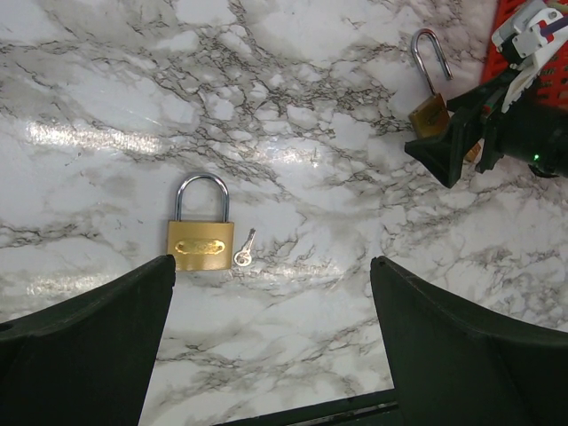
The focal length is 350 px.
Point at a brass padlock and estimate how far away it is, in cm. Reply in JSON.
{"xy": [200, 246], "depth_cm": 35.0}
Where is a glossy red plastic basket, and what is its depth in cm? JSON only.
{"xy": [553, 92], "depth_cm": 39.2}
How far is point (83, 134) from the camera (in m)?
0.310
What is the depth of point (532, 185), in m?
0.585
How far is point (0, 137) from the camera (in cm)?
28.6
